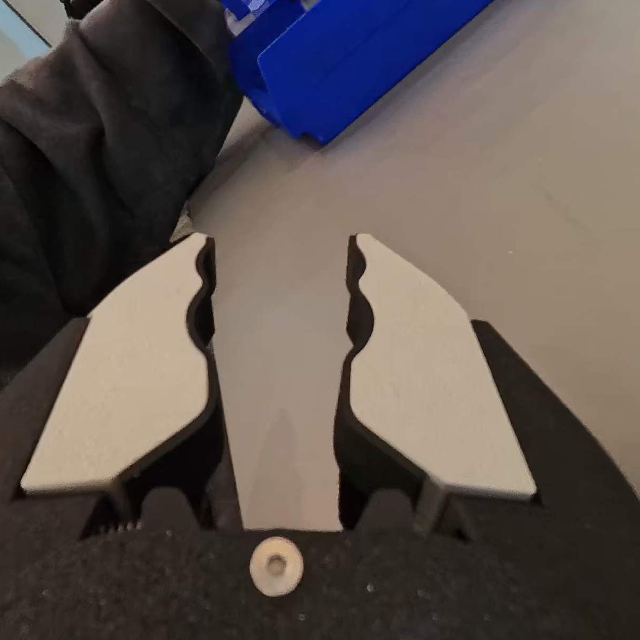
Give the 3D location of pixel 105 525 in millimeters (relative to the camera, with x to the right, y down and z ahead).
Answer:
(-31, 29, 63)

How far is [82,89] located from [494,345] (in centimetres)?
46.6

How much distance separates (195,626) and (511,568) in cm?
3.8

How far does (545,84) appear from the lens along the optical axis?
26.0cm

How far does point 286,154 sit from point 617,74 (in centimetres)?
28.7

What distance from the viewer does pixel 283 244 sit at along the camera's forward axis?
0.332 metres

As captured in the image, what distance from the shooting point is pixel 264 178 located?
0.436m

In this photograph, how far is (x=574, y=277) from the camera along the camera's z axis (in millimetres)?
183

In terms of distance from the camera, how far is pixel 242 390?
0.261m

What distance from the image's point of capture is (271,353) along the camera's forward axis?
10.43 inches

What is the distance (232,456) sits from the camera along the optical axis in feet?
0.768

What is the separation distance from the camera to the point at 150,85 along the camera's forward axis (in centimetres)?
42.2

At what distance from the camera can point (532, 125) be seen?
0.247m

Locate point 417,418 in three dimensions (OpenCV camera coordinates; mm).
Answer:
(15, 15, 75)

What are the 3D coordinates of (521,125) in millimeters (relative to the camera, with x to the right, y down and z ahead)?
(117, -118, 252)
